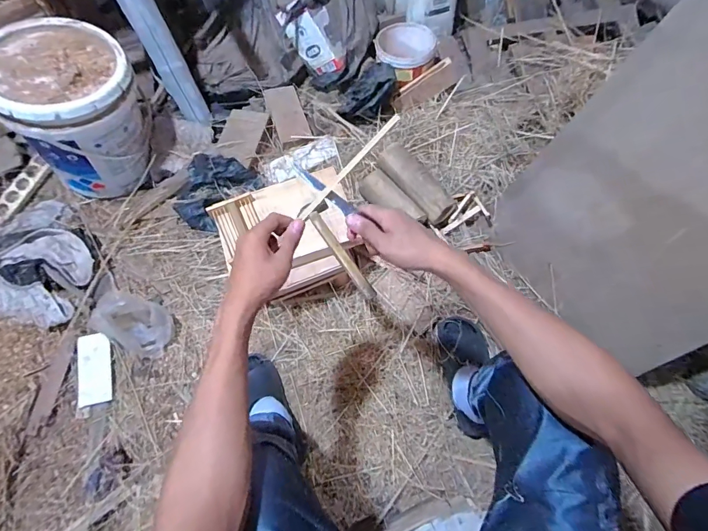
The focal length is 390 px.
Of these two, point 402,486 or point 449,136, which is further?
point 449,136

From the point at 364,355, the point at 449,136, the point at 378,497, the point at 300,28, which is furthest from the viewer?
the point at 300,28

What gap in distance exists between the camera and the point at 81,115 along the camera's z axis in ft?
2.777

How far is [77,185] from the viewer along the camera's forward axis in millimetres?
1039

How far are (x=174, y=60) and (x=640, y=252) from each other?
1191mm

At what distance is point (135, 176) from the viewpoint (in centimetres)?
107.9

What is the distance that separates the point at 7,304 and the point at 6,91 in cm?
47.1

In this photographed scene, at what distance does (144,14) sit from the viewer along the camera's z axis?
92.7cm

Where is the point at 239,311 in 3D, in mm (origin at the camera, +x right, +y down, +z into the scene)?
(-122, 49, 417)

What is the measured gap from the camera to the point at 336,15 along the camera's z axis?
46.45 inches

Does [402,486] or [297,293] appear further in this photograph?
[297,293]

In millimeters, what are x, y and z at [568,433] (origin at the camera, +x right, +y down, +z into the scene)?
(225, 176, 410)

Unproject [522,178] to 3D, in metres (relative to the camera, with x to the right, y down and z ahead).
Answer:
(0.397, -0.204, 0.921)

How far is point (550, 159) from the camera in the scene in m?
0.865

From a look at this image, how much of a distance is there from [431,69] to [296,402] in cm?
99.5

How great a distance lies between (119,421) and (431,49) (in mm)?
1257

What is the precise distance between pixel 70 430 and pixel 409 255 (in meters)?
0.858

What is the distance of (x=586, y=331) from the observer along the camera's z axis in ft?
2.901

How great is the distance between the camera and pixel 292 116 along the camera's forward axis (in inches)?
47.79

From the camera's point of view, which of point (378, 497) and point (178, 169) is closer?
point (378, 497)

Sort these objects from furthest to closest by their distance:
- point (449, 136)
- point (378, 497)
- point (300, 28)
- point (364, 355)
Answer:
point (300, 28) > point (449, 136) > point (364, 355) > point (378, 497)

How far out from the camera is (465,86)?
3.901ft

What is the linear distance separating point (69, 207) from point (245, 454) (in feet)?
3.233
